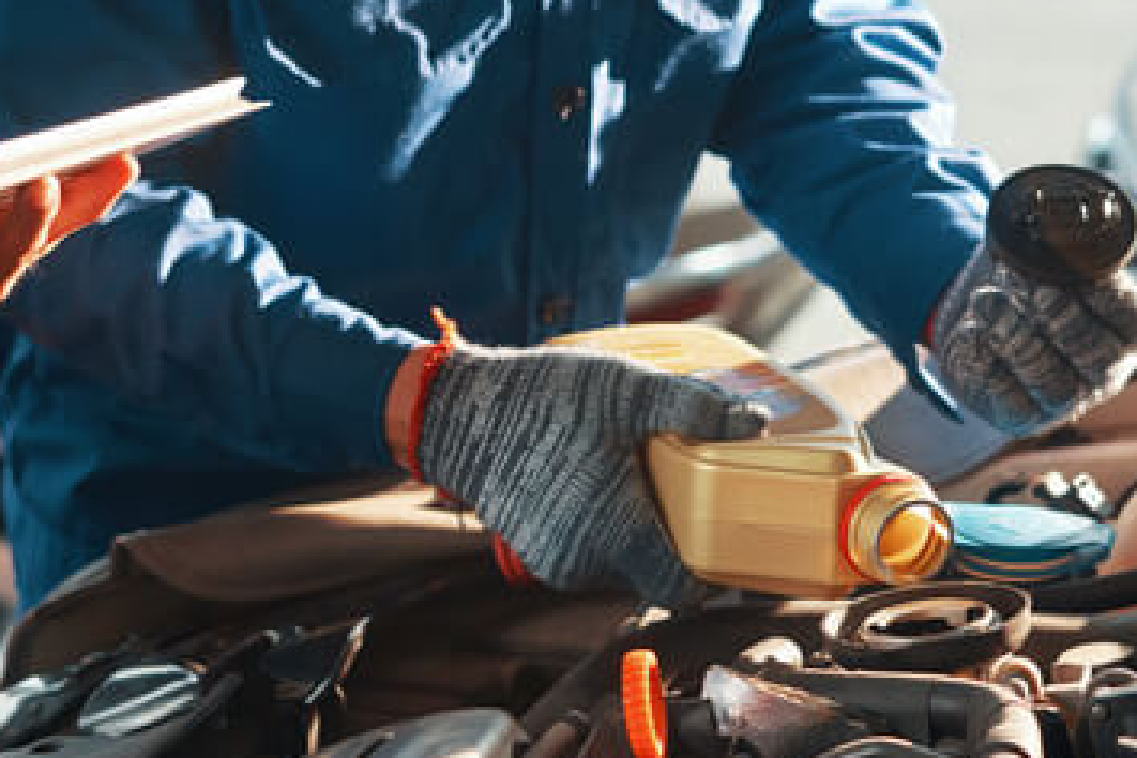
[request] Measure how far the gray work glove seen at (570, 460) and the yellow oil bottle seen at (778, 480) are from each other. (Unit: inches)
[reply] Around 3.7 in, point to point.
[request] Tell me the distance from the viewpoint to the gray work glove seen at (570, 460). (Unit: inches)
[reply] I'd estimate 54.6 in.
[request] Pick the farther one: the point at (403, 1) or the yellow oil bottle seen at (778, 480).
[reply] The point at (403, 1) is further.
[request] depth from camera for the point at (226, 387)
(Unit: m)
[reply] 1.533 m, roughly.
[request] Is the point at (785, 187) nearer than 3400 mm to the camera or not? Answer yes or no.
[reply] yes
